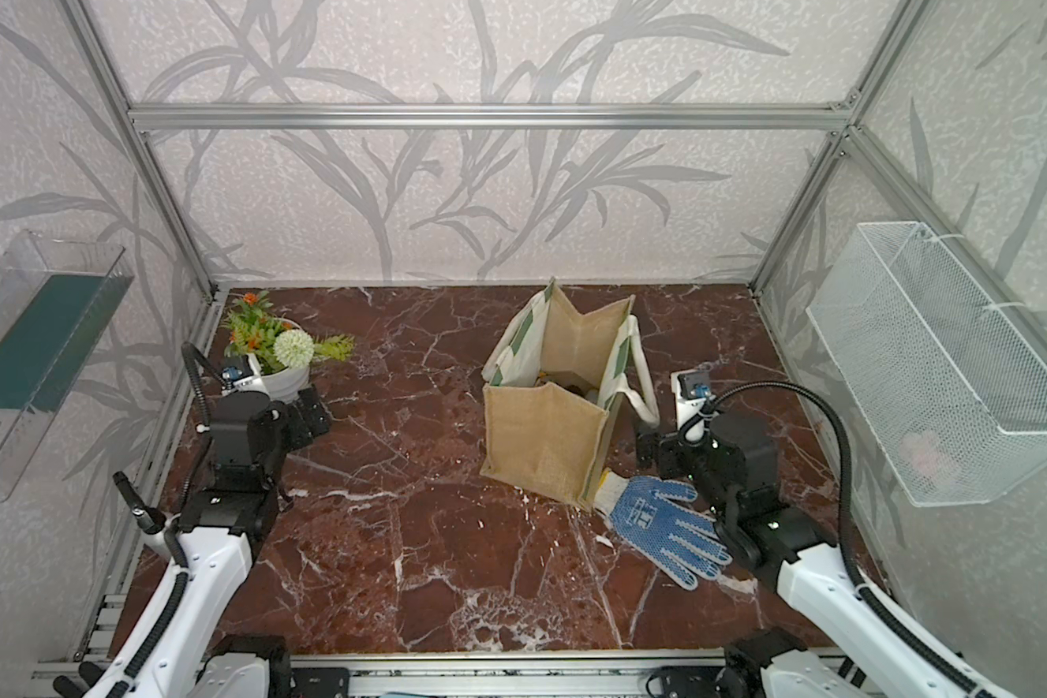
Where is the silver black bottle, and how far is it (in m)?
(140, 509), 0.745 m
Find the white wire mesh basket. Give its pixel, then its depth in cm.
(932, 400), 80.6 cm
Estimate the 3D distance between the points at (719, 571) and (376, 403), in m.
0.61
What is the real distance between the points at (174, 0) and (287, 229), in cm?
42.9
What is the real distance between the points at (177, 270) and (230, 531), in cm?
78.0
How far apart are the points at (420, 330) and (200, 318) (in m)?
0.49
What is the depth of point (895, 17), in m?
0.85
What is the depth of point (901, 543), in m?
0.89
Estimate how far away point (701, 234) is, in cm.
119.2
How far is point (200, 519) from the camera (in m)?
0.57
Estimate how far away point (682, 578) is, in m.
0.85
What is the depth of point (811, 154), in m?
1.04
